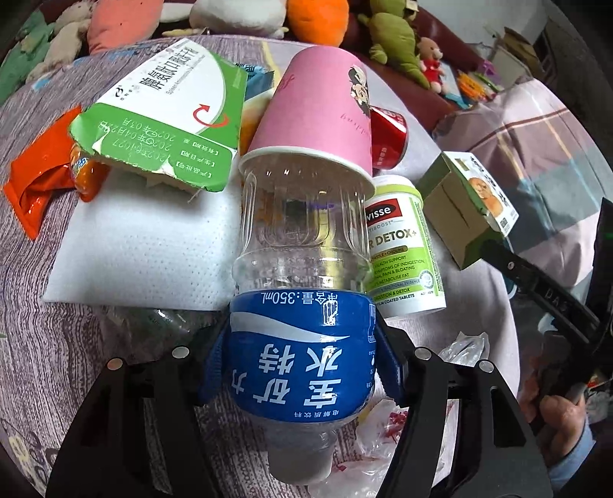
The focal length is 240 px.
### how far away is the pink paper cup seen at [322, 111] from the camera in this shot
0.093m.

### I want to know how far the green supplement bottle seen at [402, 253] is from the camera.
0.120m.

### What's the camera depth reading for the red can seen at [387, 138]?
0.166m.

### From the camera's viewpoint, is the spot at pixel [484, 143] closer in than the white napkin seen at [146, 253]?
No.

